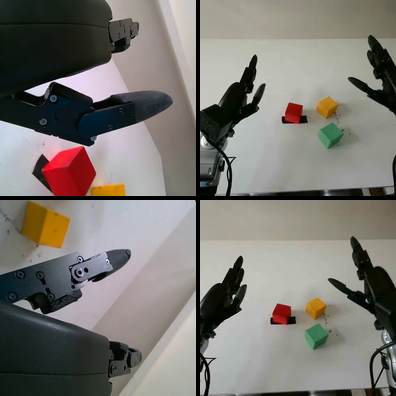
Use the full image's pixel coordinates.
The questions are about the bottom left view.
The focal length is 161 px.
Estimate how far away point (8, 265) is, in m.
0.260
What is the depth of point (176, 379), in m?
0.768
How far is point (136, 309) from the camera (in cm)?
92.1
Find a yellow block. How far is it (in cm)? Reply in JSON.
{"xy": [45, 224], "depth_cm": 22.0}
